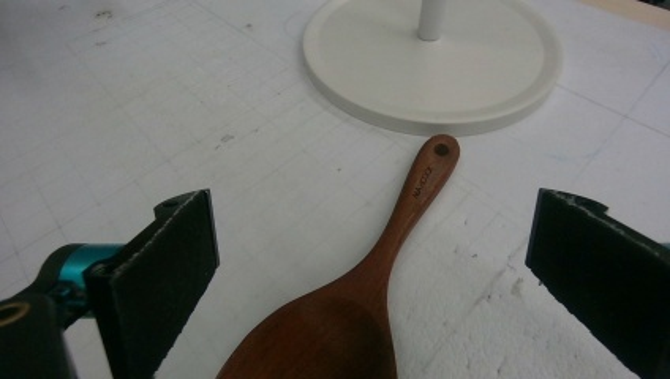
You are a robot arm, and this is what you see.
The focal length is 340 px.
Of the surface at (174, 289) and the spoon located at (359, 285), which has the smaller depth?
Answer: The surface at (174, 289), it seems.
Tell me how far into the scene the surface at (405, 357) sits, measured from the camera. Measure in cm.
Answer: Somewhere near 15.5 cm.
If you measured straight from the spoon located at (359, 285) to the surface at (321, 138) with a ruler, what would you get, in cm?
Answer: It comes to 10.9 cm.
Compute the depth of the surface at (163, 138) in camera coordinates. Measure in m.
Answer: Roughly 0.239 m from the viewpoint.
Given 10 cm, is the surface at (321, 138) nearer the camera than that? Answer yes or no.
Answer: no
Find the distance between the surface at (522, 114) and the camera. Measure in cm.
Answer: I'd say 23.5 cm.
